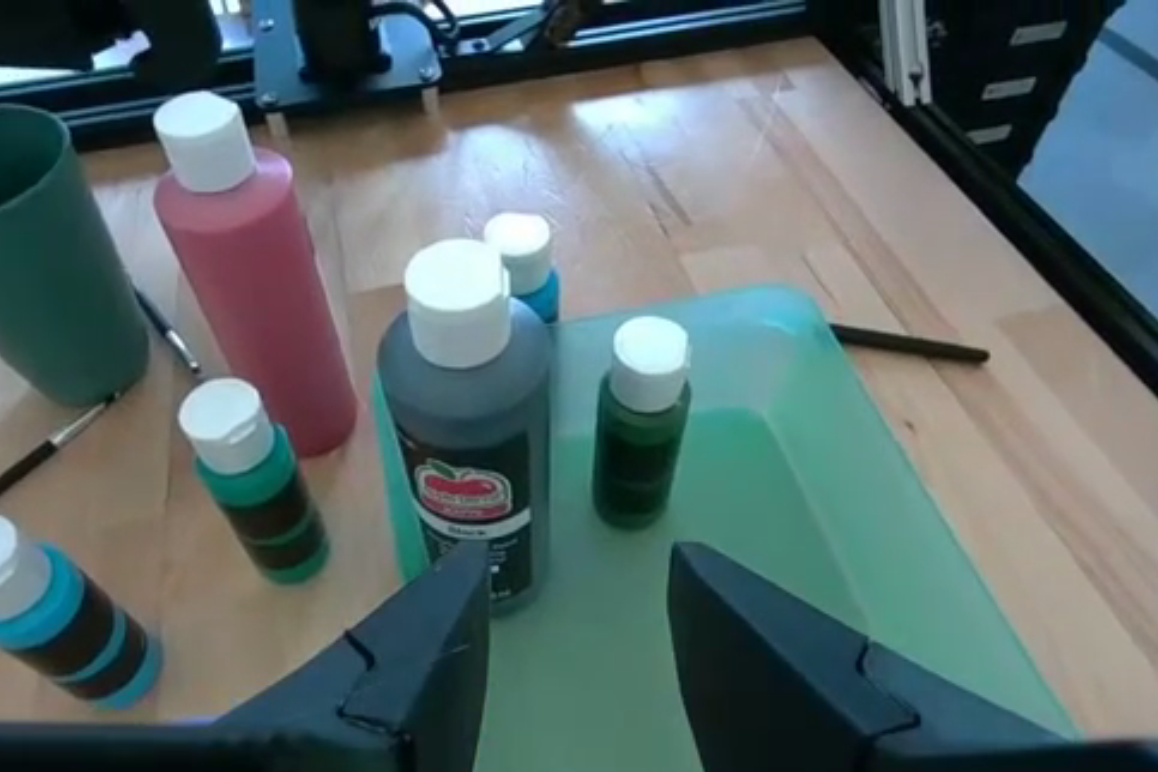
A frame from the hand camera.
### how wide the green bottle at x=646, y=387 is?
32 mm

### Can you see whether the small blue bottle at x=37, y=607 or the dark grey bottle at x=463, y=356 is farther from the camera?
The small blue bottle

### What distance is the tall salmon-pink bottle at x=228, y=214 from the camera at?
263 mm

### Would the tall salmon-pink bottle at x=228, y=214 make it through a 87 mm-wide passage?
Yes

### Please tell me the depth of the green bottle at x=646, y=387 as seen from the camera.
265 mm

